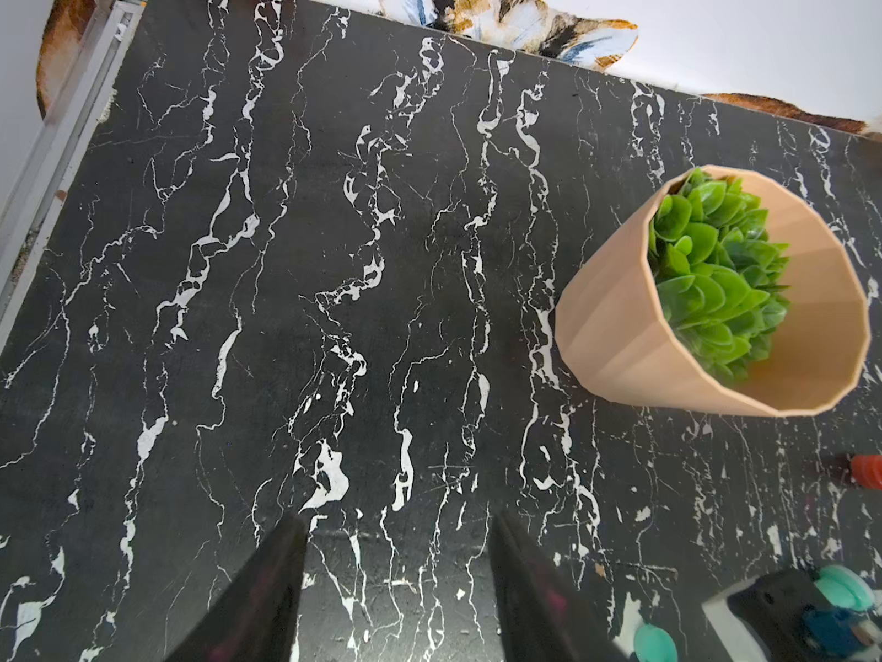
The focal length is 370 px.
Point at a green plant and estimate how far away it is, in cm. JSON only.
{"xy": [716, 263], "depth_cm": 19.2}
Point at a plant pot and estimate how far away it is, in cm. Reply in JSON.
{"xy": [624, 354], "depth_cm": 21.8}
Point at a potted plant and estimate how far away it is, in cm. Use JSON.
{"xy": [760, 348], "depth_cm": 20.8}
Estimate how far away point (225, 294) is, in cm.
27.9
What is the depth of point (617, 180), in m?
0.356
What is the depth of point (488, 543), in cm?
25.9
